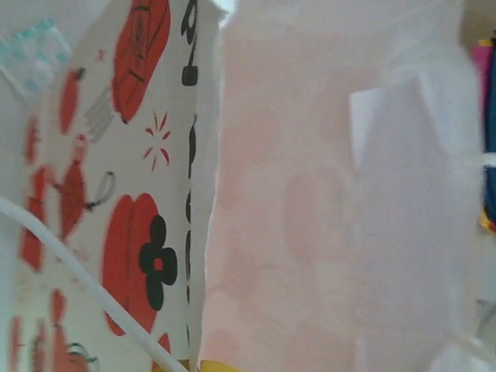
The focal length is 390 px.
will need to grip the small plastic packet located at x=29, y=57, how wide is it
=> 7 cm
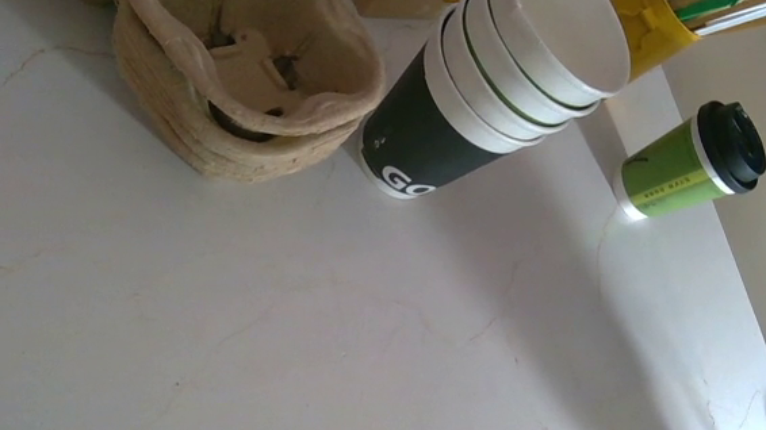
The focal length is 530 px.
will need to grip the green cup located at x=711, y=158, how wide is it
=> 7 cm
